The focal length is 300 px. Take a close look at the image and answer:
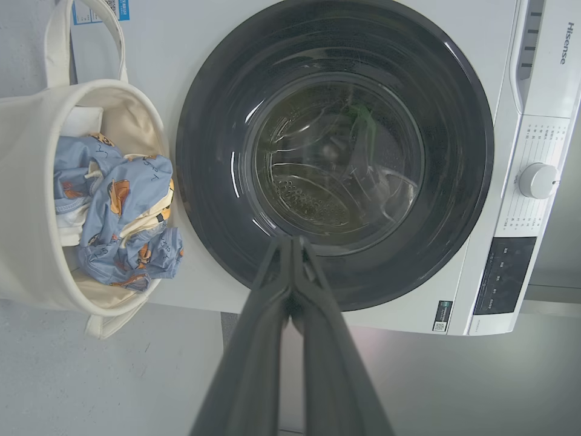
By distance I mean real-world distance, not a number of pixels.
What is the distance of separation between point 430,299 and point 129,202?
53.5cm

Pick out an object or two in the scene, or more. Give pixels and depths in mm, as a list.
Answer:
- white dial (538,180): 453 mm
- dark control panel (503,275): 534 mm

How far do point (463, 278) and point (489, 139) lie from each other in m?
0.258

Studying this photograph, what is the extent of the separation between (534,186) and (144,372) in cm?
106.2

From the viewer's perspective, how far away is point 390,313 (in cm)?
57.6

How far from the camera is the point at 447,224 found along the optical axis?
0.470 m

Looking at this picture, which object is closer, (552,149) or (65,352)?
(552,149)

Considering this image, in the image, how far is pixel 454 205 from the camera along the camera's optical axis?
1.511 ft

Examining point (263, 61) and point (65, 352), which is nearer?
point (263, 61)

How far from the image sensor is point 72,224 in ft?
1.202

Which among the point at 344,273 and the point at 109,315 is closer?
the point at 109,315

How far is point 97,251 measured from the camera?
40.1 cm

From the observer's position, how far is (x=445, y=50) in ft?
1.276

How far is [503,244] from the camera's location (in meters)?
0.513

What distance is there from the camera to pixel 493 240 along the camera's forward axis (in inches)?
20.18

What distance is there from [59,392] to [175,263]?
16.23 inches

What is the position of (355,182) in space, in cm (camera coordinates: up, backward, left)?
(6.1, -51.5, -11.4)

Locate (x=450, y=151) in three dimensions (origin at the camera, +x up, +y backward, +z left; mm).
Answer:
(103, -445, -247)
